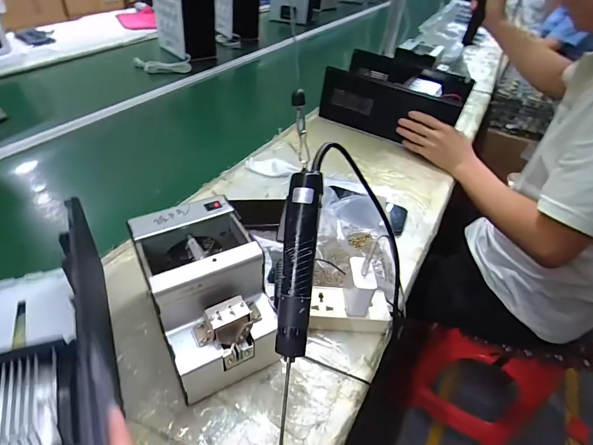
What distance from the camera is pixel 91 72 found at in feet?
3.542

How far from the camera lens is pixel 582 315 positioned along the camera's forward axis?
0.712 m

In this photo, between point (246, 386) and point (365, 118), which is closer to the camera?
point (246, 386)

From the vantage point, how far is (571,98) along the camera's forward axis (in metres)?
0.674

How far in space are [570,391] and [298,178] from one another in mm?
1290

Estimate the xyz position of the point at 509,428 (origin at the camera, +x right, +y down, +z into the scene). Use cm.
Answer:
(57.0, 55.5, 97.9)

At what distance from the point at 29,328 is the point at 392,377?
94.1cm

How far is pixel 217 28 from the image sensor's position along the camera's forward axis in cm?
140.2

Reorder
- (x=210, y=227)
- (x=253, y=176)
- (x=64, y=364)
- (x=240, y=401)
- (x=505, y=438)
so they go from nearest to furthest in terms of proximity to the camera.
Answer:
1. (x=64, y=364)
2. (x=240, y=401)
3. (x=210, y=227)
4. (x=253, y=176)
5. (x=505, y=438)

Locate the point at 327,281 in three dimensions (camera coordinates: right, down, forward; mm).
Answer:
(47, 90, 536)

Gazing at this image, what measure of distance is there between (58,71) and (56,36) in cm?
24.8

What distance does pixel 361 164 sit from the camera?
817 millimetres

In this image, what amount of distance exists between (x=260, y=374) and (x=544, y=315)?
63.6cm

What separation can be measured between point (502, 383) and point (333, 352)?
947 millimetres

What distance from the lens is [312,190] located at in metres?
0.378

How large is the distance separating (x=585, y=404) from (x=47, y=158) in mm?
1740

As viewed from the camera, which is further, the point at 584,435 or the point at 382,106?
the point at 584,435

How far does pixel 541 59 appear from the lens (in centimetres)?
93.6

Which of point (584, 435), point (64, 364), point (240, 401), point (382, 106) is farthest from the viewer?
point (584, 435)

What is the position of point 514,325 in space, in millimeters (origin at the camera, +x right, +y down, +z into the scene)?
(478, 226, 802)

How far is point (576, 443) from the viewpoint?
1.127 m

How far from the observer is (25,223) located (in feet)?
2.697

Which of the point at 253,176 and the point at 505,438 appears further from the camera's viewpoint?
the point at 505,438
